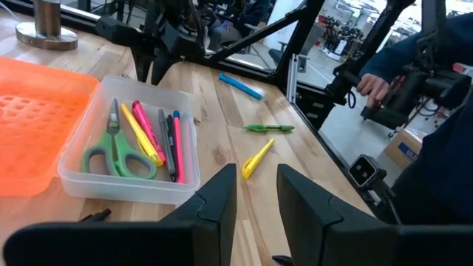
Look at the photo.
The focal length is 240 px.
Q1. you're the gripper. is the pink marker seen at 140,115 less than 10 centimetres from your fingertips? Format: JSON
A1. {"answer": false}

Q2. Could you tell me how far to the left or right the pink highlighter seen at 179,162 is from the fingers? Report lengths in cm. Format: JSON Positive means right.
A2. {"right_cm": -8.7}

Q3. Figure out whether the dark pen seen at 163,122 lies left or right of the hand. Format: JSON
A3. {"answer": "left"}

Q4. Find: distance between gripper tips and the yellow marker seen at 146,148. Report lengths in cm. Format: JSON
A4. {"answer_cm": 22.9}

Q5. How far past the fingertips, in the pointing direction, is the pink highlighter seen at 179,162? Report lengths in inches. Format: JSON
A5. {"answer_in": 7.3}

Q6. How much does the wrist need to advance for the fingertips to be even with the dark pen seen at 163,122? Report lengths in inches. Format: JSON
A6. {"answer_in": 10.2}

